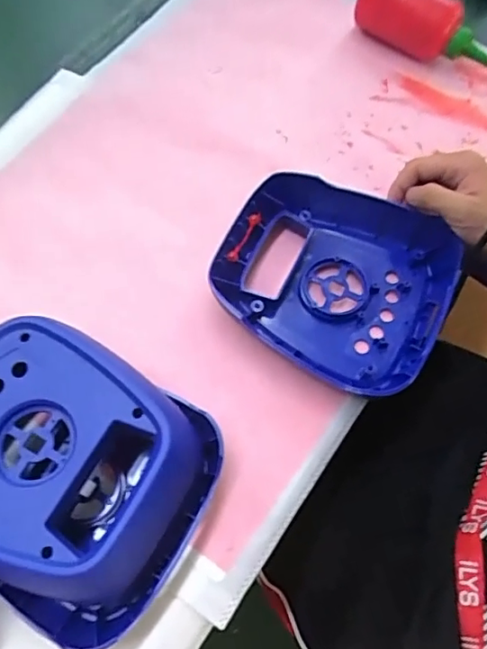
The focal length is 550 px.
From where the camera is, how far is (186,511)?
374 millimetres

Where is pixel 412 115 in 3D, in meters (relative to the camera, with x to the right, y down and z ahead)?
(0.167, -0.206, 0.560)

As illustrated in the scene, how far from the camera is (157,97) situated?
0.535m

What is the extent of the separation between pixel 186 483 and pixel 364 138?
0.373 m

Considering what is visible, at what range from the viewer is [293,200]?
47.6 centimetres

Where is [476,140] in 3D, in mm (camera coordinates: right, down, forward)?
(228, -179, 554)

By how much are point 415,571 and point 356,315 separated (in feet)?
0.747

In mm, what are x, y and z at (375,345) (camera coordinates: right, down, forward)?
(106, 17, 448)

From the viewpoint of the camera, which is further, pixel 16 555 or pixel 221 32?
pixel 221 32

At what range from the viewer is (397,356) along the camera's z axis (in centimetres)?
44.1

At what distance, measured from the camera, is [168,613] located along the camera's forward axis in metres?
0.368

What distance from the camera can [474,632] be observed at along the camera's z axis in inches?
17.79

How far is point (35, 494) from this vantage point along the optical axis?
0.331 m

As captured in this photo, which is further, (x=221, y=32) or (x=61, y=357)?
(x=221, y=32)

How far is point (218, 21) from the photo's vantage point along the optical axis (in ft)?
1.964

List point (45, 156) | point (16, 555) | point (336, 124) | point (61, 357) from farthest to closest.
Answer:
point (336, 124), point (45, 156), point (61, 357), point (16, 555)

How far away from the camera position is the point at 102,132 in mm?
517

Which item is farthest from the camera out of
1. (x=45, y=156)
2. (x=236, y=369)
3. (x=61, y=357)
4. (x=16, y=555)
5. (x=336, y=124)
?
(x=336, y=124)

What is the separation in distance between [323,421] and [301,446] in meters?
0.026

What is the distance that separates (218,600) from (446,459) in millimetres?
272

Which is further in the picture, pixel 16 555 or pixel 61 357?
pixel 61 357

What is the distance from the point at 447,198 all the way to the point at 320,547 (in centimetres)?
31.9

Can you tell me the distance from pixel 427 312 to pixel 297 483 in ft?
0.582
